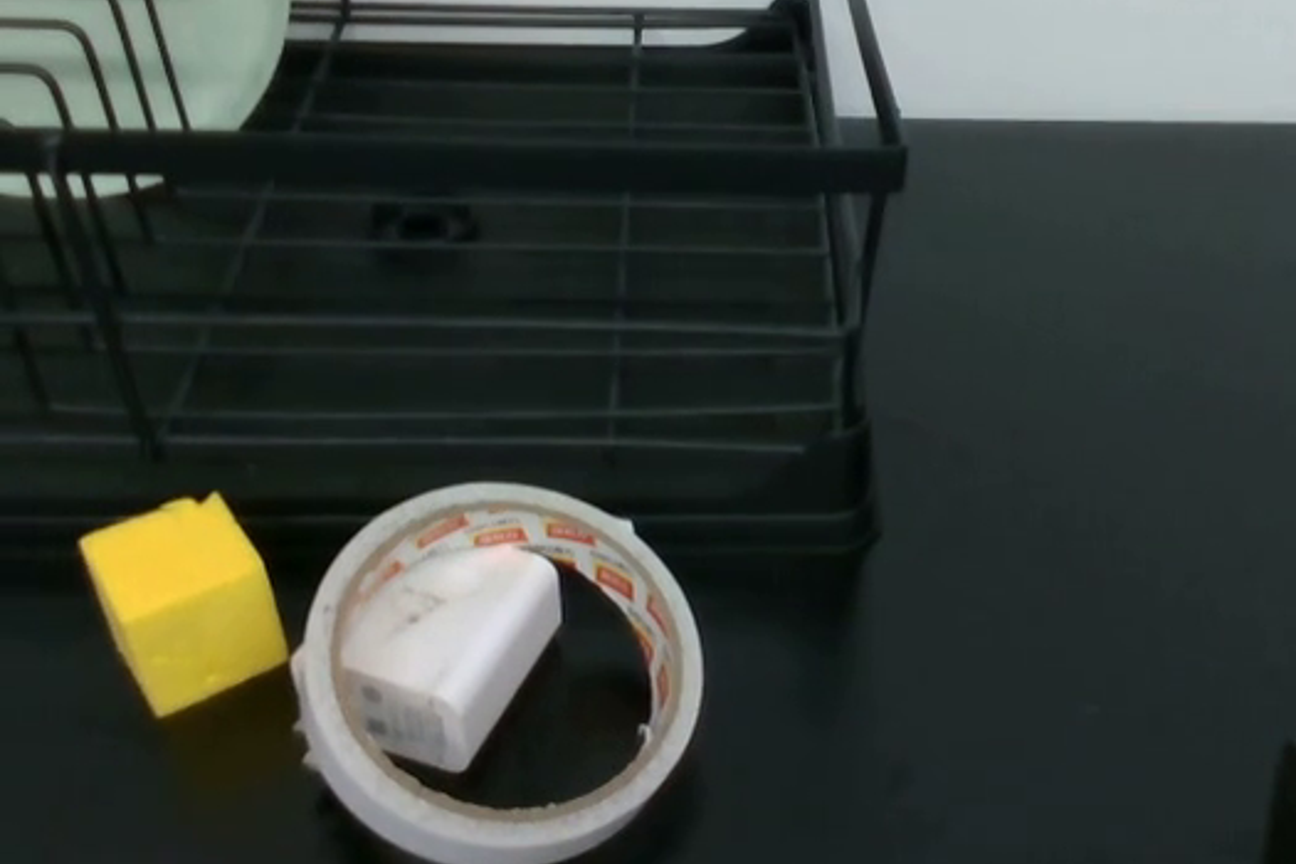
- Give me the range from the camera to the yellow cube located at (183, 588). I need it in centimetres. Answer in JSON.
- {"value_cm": 38.5}
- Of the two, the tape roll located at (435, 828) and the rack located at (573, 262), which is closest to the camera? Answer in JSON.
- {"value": "tape roll"}
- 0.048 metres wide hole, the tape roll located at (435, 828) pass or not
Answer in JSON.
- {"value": false}
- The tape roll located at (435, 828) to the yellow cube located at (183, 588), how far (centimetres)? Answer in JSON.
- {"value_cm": 9.6}
